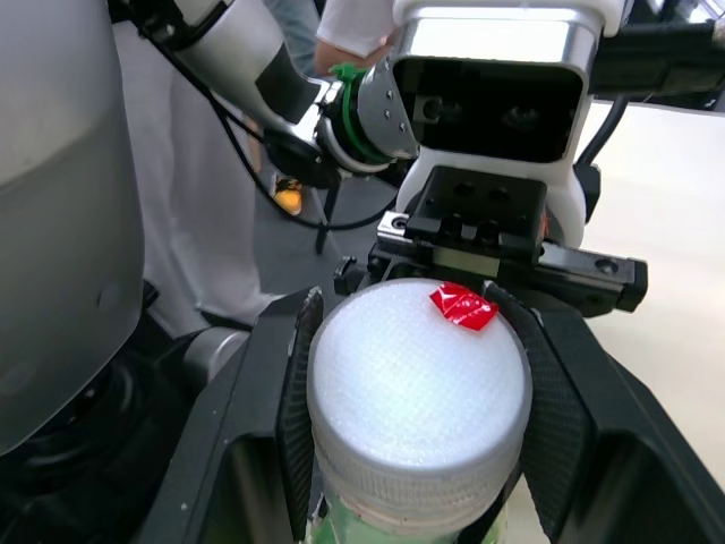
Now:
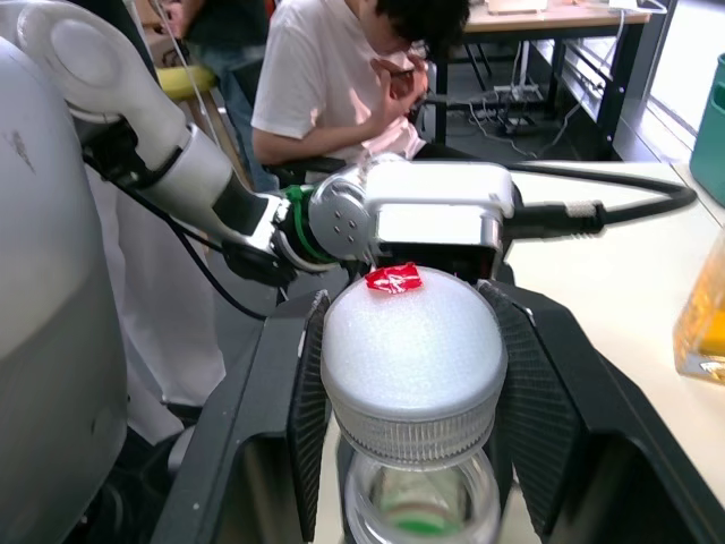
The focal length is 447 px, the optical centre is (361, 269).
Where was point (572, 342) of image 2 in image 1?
on the gripper
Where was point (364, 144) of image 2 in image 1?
hidden
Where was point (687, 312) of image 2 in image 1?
out of view
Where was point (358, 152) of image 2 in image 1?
hidden
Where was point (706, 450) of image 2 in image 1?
out of view
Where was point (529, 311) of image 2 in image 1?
on the gripper
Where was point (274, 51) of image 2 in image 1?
out of view
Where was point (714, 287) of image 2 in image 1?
out of view
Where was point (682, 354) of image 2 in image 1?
out of view
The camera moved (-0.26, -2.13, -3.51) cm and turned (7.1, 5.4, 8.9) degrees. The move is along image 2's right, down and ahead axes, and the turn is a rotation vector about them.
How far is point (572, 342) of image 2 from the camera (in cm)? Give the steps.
Match in image 1: it moves with the camera, so can't triangulate
Estimated depth ~ 6.8 cm
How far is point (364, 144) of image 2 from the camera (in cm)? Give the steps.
Match in image 1: hidden, so can't triangulate
Estimated depth ~ 101.4 cm
